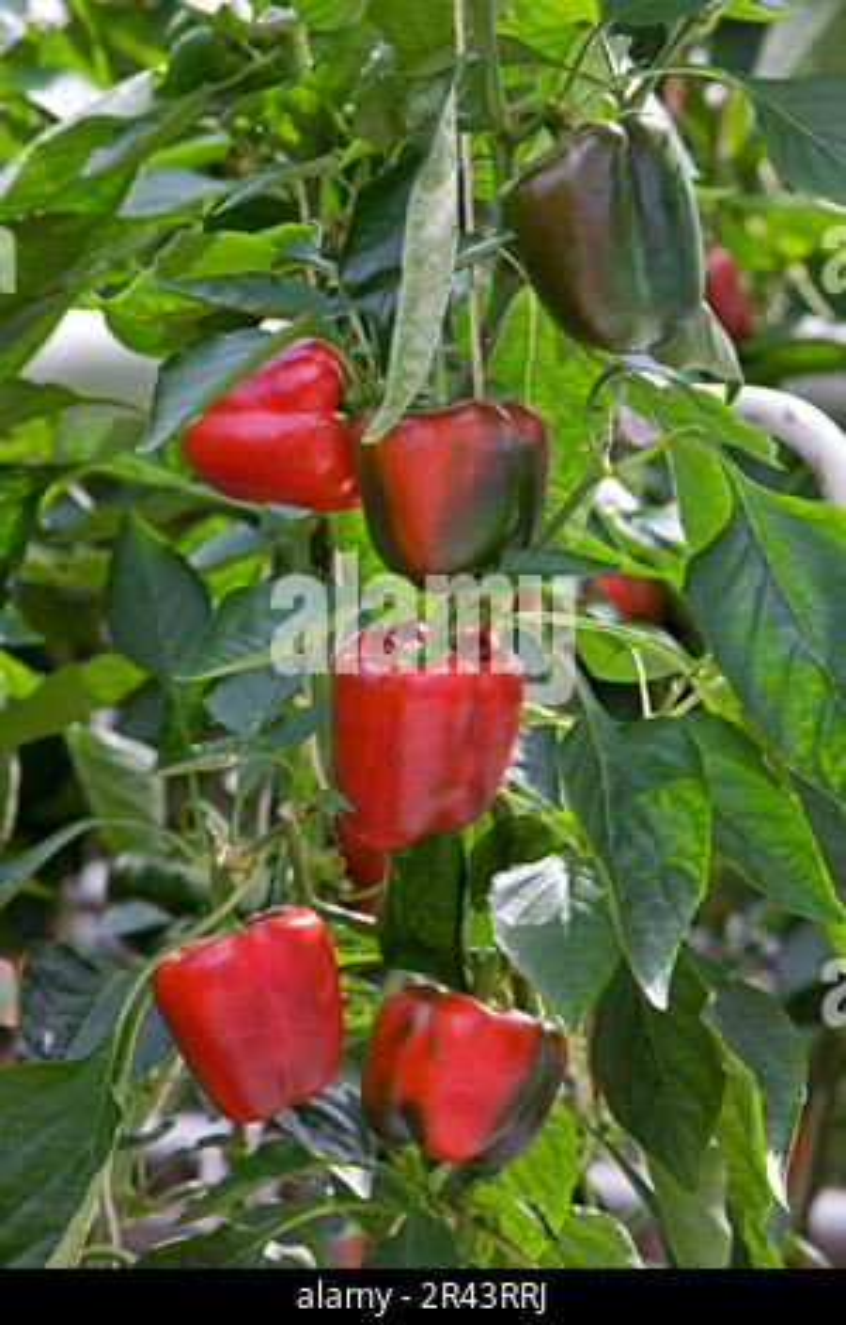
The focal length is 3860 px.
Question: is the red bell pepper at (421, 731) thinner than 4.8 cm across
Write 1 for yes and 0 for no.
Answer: 0

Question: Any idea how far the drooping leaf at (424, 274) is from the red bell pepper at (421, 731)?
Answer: 24 cm

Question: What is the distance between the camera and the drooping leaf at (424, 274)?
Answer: 151 cm

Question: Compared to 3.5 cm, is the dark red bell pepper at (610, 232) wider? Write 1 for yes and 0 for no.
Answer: 1

